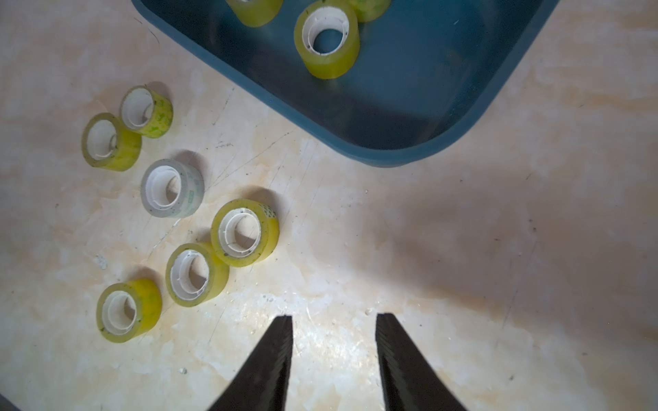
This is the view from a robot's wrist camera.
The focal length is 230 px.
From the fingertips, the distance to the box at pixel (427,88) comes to 16.8 cm.
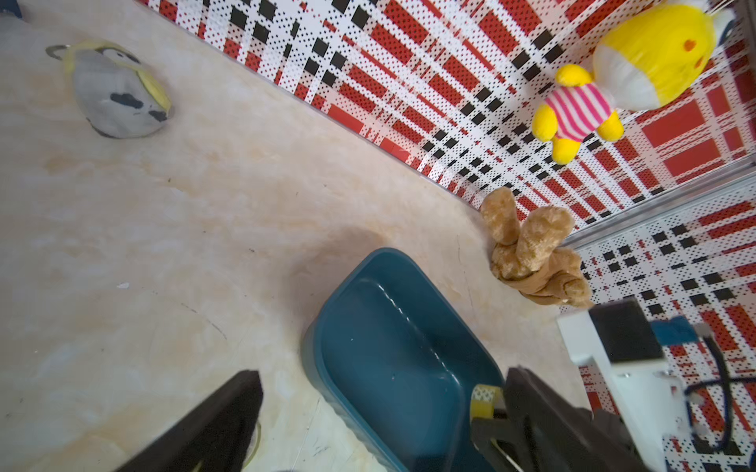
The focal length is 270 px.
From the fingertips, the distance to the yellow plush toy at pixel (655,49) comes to 44.8 cm.
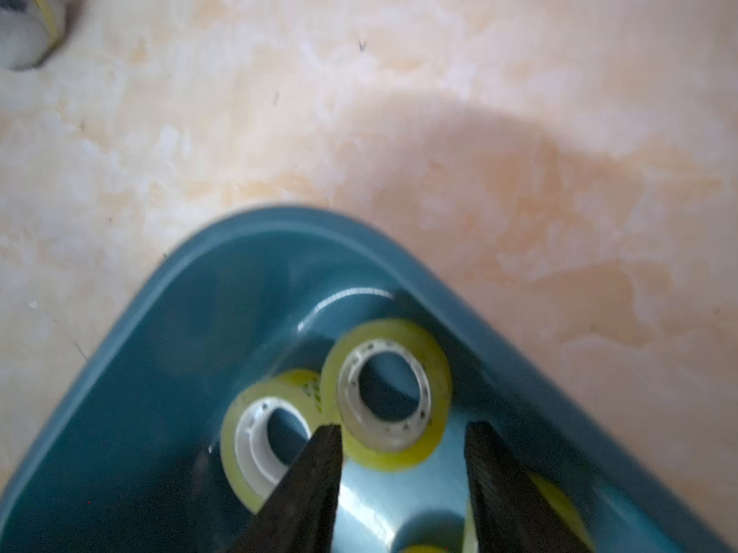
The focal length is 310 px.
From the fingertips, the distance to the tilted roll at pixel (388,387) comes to 2.9 cm.
